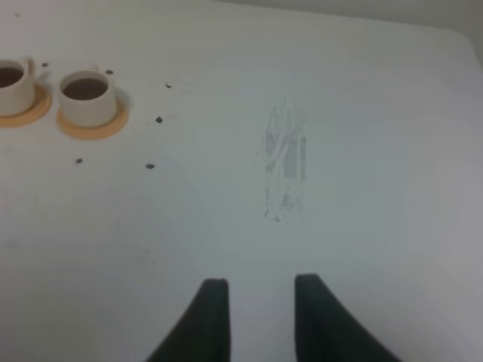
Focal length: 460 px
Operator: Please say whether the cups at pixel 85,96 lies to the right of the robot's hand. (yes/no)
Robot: No
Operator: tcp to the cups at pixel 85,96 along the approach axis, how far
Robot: 40.4 centimetres
